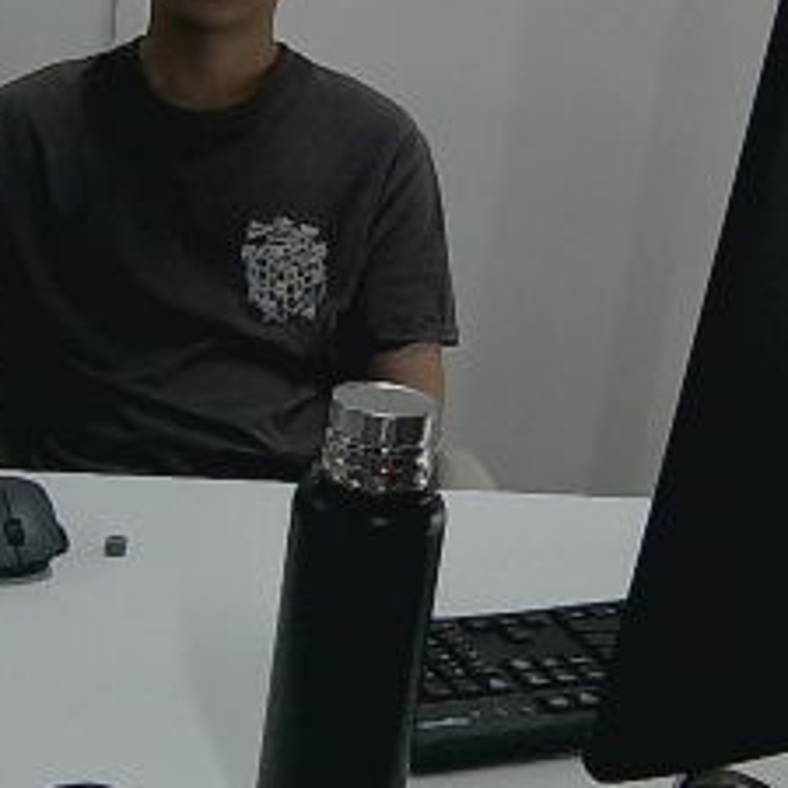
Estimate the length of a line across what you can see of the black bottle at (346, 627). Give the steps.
True size ≈ 6.6 cm
Edges: (277, 618), (423, 638)
Apparent size = √((423 - 277)² + (638 - 618)²) = 147 px
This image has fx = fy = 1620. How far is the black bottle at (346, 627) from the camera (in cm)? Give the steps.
Distance = focal length × true size / apparent size = 1620 × 6.6 / 147 = 72.7 cm
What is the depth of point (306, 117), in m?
1.561
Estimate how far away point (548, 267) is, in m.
2.550
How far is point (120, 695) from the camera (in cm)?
88.6
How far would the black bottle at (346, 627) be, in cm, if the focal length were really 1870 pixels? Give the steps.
Distance = focal length × true size / apparent size = 1870 × 6.6 / 147 = 84.0 cm
